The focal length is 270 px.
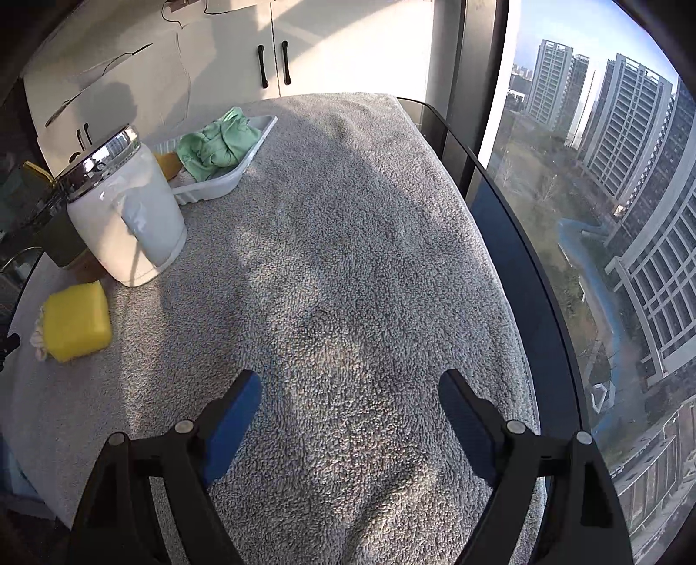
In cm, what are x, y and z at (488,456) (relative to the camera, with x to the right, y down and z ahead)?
(4.3, 4.7, 6.3)

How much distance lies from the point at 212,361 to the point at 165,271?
100mm

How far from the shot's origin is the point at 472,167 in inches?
11.36

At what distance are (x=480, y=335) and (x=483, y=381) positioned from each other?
0.097 ft

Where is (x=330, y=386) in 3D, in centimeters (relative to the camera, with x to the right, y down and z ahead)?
(-1.0, 4.5, 13.6)

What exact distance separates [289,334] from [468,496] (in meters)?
0.136

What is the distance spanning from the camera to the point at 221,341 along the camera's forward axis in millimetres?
150

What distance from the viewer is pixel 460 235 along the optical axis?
0.644 feet

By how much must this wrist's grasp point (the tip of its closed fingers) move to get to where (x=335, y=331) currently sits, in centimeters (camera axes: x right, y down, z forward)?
(-0.9, -2.0, 2.4)

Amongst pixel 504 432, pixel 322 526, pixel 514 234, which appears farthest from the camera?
pixel 514 234

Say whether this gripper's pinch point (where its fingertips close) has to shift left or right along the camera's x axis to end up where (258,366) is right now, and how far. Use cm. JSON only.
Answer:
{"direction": "left", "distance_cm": 5.2}

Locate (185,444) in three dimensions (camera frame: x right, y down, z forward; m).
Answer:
(-0.049, 0.043, 0.061)

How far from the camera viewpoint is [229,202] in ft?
0.744

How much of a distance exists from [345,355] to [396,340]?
0.100ft

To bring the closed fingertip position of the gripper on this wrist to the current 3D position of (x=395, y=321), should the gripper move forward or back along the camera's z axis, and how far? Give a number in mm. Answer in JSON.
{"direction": "forward", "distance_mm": 26}

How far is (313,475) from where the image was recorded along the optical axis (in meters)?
0.111

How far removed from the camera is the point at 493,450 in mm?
62

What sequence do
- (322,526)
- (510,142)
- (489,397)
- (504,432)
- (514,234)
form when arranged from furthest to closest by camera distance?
(510,142), (514,234), (489,397), (322,526), (504,432)

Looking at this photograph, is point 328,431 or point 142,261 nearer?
point 328,431

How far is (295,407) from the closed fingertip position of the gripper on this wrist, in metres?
0.035

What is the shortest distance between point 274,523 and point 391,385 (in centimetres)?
9.8

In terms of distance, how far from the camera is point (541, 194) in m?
0.582

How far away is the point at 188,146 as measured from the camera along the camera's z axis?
0.212 metres

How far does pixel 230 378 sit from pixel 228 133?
232 millimetres

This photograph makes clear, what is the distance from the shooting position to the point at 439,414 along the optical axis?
0.126 meters

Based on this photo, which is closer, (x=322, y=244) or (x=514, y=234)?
(x=322, y=244)

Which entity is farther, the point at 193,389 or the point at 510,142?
the point at 510,142
